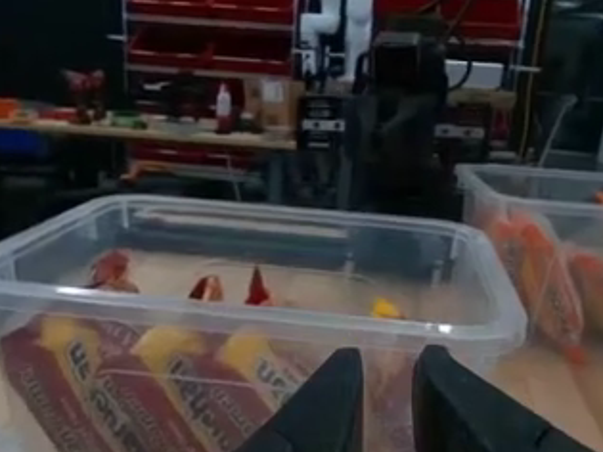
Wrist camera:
| depth reading for the red packets at x=134, y=401 | 0.28 m. |
| depth at the spot at x=96, y=113 | 3.39 m. |
| the spot at x=312, y=31 camera distance | 2.85 m. |
| distance camera to the spot at x=267, y=83 | 3.39 m. |
| camera range to the spot at x=554, y=18 | 5.14 m. |
